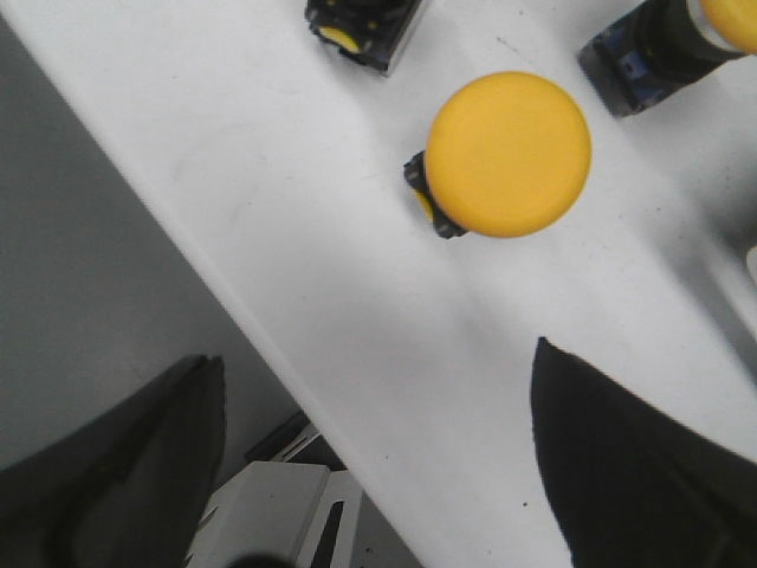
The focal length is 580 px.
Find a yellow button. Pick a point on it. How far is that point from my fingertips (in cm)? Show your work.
Where the fingertips would meet: at (377, 425), depth ≈ 11.6 cm
Yellow button: at (509, 148), depth ≈ 13.4 cm
Ahead = object depth − fingertip depth = 13.4 − 11.6 = 1.8 cm
Right of the fingertips ≈ 3.0 cm
Down from the fingertips ≈ -5.9 cm
Total distance = √(ahead² + right² + down²) = √(1.8² + 3.0² + (-5.9)²) = 6.9 cm
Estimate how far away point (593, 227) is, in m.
0.211
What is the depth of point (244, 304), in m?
0.214
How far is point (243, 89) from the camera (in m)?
0.210
